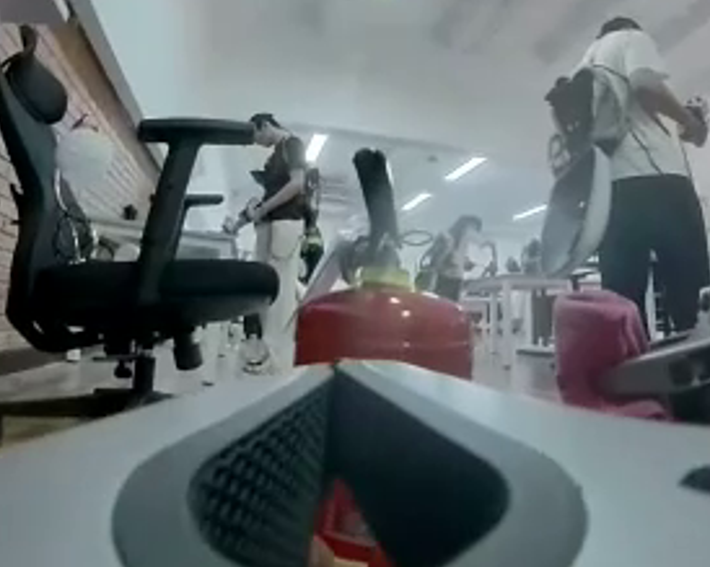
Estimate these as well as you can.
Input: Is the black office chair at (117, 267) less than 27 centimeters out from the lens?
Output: no
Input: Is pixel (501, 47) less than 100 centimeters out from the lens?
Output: no
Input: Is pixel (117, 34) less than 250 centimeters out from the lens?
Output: yes
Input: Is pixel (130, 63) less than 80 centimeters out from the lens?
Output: no
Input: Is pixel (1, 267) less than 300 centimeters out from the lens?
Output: yes
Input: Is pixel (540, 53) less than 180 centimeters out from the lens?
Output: no
